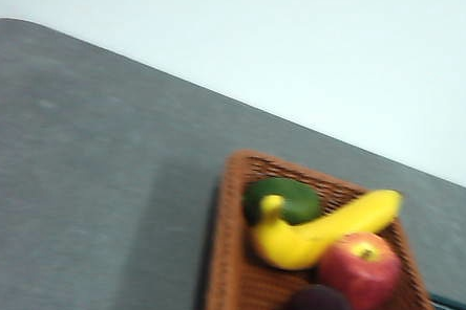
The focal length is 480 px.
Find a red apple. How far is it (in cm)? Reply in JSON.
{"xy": [360, 265], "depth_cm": 39.6}
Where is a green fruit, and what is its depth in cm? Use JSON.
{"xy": [302, 207], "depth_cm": 46.5}
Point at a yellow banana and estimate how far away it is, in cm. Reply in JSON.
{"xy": [290, 248], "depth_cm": 40.8}
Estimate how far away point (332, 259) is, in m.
0.407
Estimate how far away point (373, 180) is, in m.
0.724
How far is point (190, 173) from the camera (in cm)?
52.9
